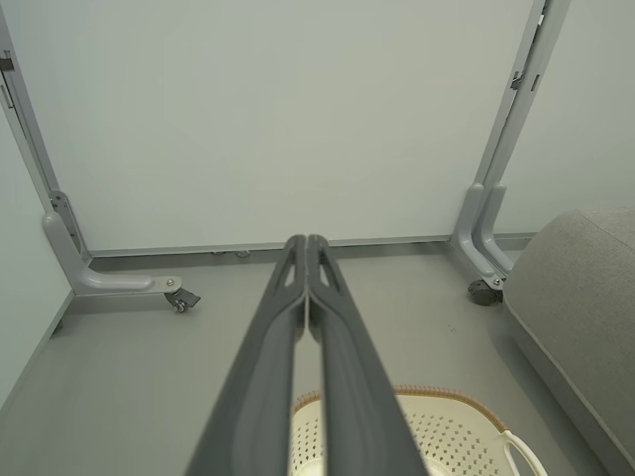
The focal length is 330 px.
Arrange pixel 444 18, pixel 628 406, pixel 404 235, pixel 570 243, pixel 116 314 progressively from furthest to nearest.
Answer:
pixel 404 235, pixel 116 314, pixel 444 18, pixel 570 243, pixel 628 406

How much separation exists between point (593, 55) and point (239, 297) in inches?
37.62

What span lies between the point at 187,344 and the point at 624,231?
0.764m

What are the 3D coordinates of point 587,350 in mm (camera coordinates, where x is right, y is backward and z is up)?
(396, -490, -165)

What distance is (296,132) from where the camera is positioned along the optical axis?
667mm

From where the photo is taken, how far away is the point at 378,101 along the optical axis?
66.7cm

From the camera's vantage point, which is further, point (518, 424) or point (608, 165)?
point (608, 165)

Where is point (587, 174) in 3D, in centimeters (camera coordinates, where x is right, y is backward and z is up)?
(72.4, -88.7, 17.2)

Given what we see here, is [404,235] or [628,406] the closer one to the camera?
[628,406]

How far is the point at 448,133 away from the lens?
742 mm

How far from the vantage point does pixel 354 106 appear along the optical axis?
0.663 metres

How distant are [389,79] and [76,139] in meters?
0.624

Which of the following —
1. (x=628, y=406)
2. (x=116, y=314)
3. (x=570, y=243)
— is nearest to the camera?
(x=628, y=406)

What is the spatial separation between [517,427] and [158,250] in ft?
2.639

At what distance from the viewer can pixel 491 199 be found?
857 millimetres

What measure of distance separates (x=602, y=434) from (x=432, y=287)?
42.0 centimetres

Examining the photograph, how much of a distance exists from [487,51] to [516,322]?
0.542m

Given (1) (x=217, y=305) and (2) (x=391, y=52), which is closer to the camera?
(2) (x=391, y=52)

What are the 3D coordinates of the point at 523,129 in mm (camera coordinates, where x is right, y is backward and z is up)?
(484, -774, 256)

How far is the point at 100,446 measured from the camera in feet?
1.574

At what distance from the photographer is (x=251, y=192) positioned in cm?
72.3

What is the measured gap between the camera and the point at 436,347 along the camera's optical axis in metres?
0.695

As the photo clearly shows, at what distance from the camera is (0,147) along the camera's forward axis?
0.423 m
